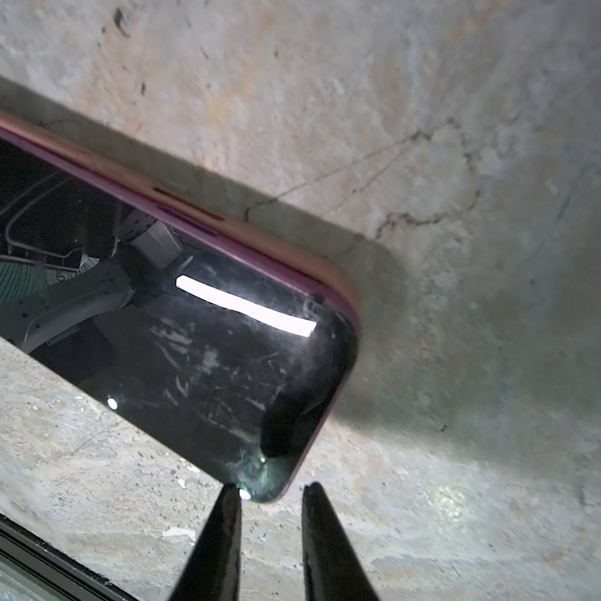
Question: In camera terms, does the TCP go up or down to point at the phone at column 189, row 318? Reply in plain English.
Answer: Per the wrist feed, pointing the jaws at the phone needs a move up.

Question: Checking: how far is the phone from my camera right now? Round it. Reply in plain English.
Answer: Relative to the camera, the phone sits at a depth of 9 centimeters.

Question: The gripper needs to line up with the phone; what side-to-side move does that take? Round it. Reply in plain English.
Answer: The sideways correction needed to align the end effector with the phone is 2 centimeters to the left.

